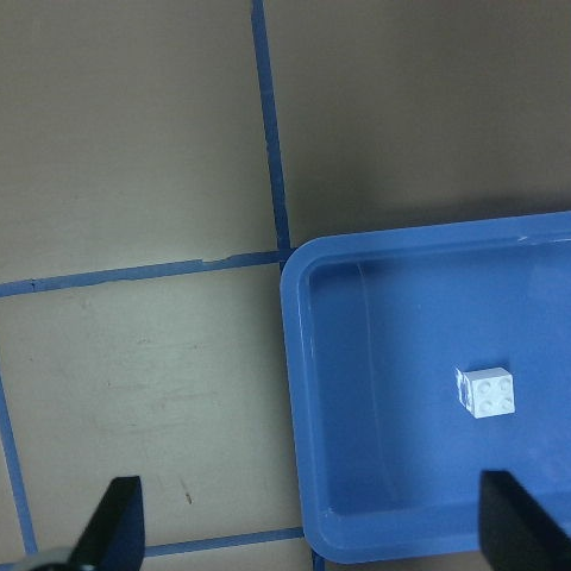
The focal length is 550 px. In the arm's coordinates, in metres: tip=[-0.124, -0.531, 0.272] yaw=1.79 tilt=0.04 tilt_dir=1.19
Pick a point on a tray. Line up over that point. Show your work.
Tray: at (534, 296)
Spot straight below the gripper: (269, 312)
Offset right in the picture ≈ 0.211 m
Offset up in the picture ≈ 0.007 m
Picture right, in the arm's axes = (cos(yaw), sin(yaw)) = (cos(1.79), sin(1.79)) = (-0.217, 0.976)
Picture up, in the arm's axes = (-sin(yaw), cos(yaw)) = (-0.976, -0.217)
Move = offset right * picture right + offset up * picture up = 0.211 * (-0.217, 0.976) + 0.007 * (-0.976, -0.217) = (-0.053, 0.204) m
Target = tip + move = (-0.124, -0.531) + (-0.053, 0.204) = (-0.177, -0.327) m
Length of the move = sqrt((-0.053)^2 + 0.204^2) = 0.211 m
Lined up to begin with (within 0.02 m)? 0.211 >= 0.02, so no
